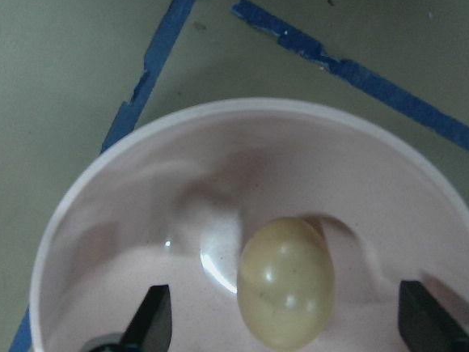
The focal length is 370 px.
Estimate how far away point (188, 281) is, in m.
0.177
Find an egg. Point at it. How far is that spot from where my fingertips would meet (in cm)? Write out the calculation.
Where the fingertips would meet: at (281, 293), depth: about 16.0 cm
Egg: at (285, 281), depth: about 14.9 cm
Forward = object depth - fingertip depth = 14.9 - 16.0 = -1.1 cm
Right of the fingertips: about 0.1 cm
Down from the fingertips: about -0.9 cm
Straight-line distance = sqrt(forward^2 + right^2 + down^2) = sqrt((-1.1)^2 + 0.1^2 + (-0.9)^2) = 1.4 cm
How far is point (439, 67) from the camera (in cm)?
17.1
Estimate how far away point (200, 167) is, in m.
0.158
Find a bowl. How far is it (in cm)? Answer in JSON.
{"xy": [166, 208], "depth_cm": 16.4}
